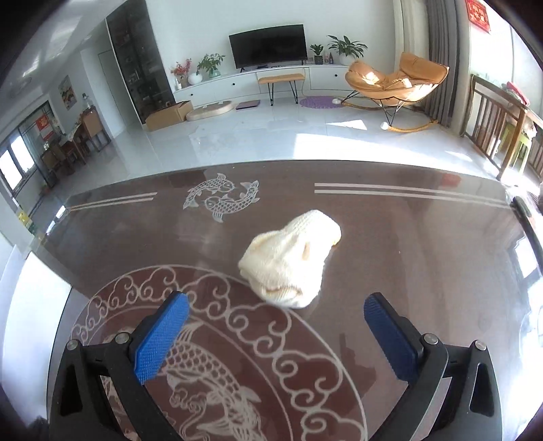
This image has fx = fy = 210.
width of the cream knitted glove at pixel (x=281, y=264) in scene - 0.061 meters
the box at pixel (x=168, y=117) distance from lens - 2.094 meters
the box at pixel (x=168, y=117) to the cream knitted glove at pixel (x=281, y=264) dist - 2.802 meters
